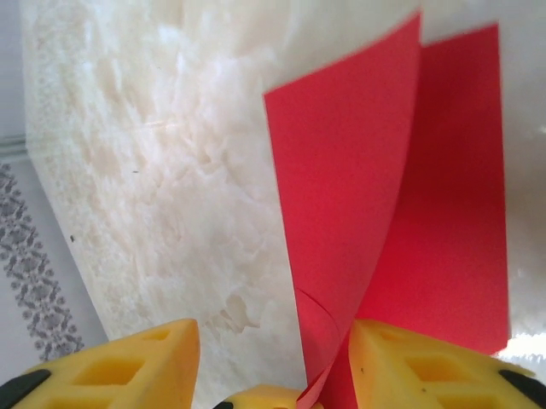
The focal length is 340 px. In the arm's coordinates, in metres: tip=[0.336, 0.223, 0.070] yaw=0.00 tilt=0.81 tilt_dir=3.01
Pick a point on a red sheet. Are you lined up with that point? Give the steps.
Red sheet: pixel (342, 123)
Spot straight below the gripper: (381, 262)
Offset right in the picture ≈ -0.022 m
Offset up in the picture ≈ 0.052 m
Picture right, in the arm's axes = (cos(yaw), sin(yaw)) = (cos(0.00), sin(0.00)) = (1.000, 0.000)
Picture up, in the arm's axes = (-sin(yaw), cos(yaw)) = (0.000, 1.000)
Move = offset right × picture right + offset up × picture up = -0.022 × (1.000, 0.000) + 0.052 × (0.000, 1.000) = (-0.022, 0.052) m
Target = tip + move = (0.336, 0.223) + (-0.022, 0.052) = (0.314, 0.275) m
Distance to move = √((-0.022)² + 0.052²) = 0.056 m
Lined up (within 0.02 m)? 0.056 ≥ 0.02, so no
